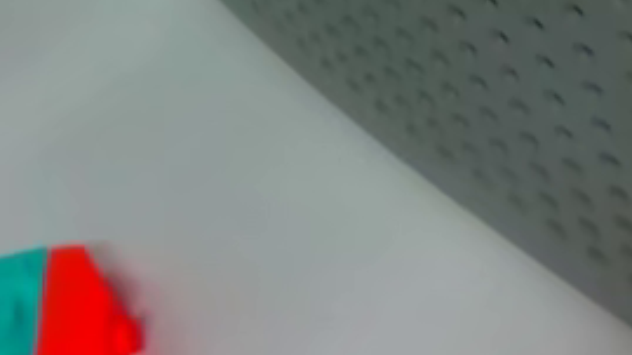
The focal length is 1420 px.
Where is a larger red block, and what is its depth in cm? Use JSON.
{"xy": [88, 335], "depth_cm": 34.0}
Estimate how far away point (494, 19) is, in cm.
24.3
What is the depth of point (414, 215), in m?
0.34
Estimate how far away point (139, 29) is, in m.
0.42
